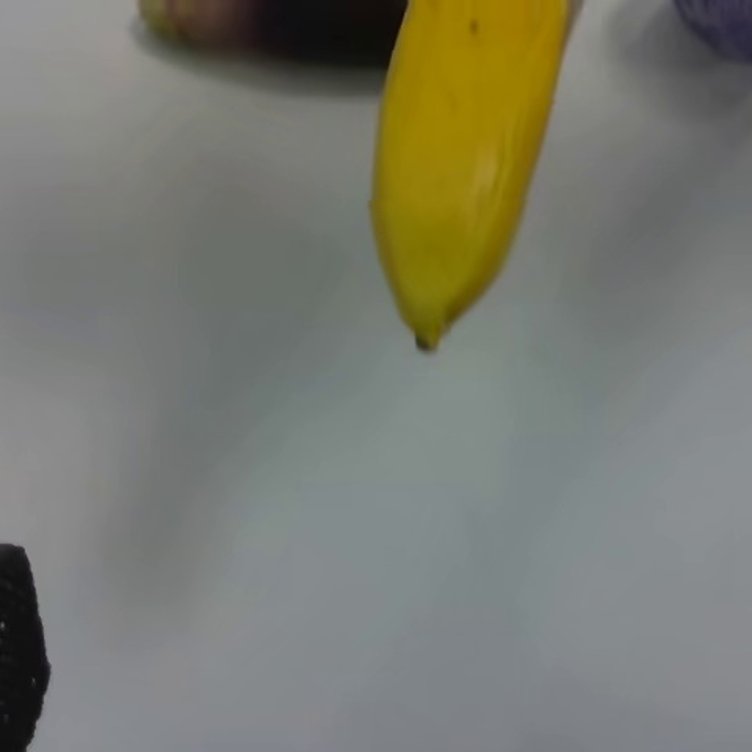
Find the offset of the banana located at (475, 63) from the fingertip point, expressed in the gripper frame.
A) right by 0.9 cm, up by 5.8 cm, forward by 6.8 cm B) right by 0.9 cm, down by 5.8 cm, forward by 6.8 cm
A
